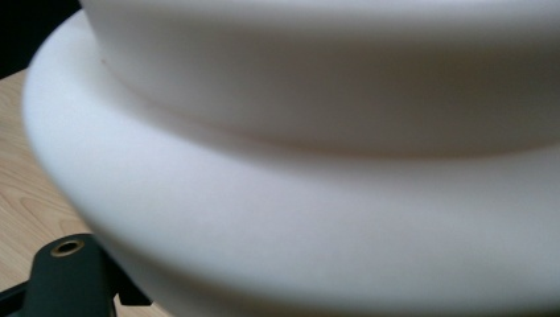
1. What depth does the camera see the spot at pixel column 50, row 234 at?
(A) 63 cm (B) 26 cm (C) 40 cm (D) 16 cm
B
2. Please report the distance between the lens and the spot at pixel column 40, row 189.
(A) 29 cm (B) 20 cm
A
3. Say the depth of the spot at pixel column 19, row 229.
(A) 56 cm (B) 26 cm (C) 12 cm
B
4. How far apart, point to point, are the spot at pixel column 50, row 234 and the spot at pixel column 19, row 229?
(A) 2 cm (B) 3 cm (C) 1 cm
B
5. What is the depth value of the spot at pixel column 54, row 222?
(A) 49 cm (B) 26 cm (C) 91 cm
B
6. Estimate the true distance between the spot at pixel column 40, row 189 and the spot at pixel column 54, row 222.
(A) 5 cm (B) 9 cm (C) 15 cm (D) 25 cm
A
